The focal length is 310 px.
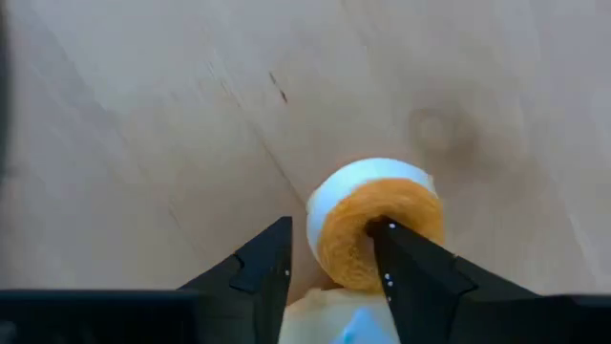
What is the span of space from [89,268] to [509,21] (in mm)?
181

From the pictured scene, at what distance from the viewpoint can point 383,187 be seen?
0.306ft

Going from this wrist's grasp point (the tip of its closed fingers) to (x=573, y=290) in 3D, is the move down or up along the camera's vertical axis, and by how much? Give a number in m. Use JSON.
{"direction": "down", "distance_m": 0.029}

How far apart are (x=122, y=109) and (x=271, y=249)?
0.255 feet

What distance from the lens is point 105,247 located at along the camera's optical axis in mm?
116

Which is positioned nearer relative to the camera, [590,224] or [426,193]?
[426,193]

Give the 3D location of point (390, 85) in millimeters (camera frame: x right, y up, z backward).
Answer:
(30, 33, -112)

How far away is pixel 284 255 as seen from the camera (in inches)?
3.17

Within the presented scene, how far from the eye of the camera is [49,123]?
0.356ft

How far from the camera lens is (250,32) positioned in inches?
4.21

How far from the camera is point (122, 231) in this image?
0.115m

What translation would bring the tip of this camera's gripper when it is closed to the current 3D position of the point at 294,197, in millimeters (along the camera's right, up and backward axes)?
(-15, 11, -7)

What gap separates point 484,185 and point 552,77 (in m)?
0.046

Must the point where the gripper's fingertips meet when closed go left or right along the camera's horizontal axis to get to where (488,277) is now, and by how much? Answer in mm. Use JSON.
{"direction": "right", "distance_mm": 27}

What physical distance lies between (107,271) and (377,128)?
4.57 inches

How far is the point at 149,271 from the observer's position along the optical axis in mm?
118

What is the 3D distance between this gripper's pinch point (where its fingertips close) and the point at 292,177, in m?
0.025

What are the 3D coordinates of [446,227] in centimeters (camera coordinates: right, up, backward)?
(5.4, -2.0, -12.1)

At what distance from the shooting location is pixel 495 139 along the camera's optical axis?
0.381 feet

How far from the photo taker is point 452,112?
11.4 cm

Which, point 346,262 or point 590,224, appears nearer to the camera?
point 346,262

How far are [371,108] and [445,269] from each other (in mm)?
65

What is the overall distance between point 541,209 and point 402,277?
0.079m

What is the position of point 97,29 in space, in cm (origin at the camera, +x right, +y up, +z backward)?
(-7.2, 5.0, -10.5)
